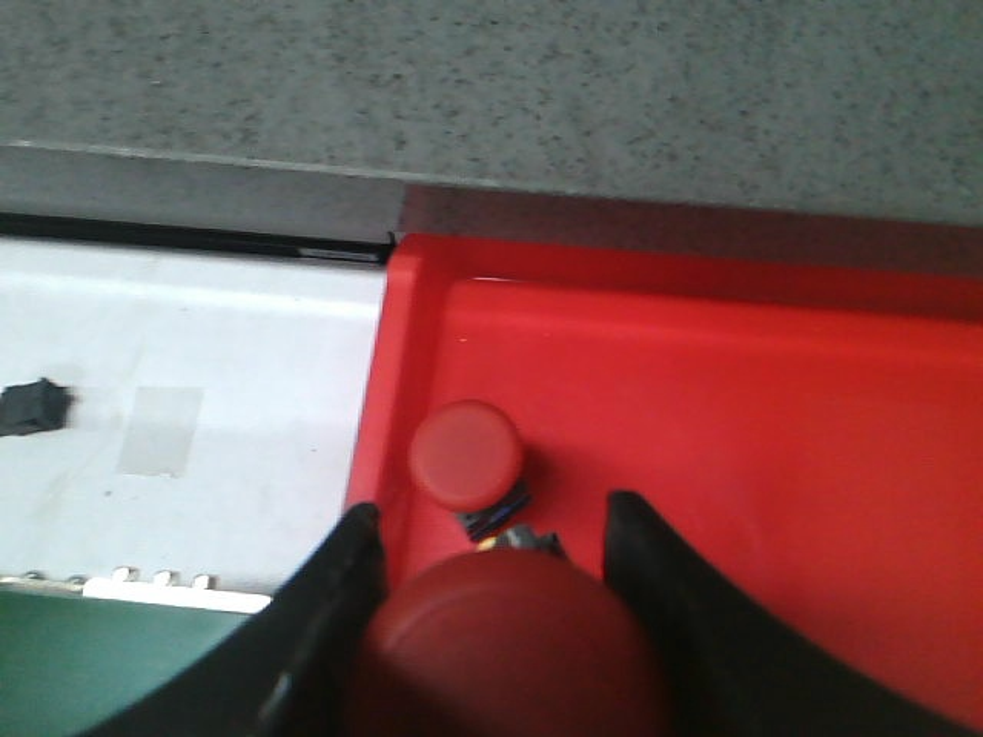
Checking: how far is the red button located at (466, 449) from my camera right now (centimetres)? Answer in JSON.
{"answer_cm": 25.2}
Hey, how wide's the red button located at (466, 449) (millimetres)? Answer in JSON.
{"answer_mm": 36}
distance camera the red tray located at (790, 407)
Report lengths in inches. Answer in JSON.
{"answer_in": 12.9}
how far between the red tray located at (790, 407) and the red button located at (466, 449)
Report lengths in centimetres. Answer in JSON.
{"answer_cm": 15.8}
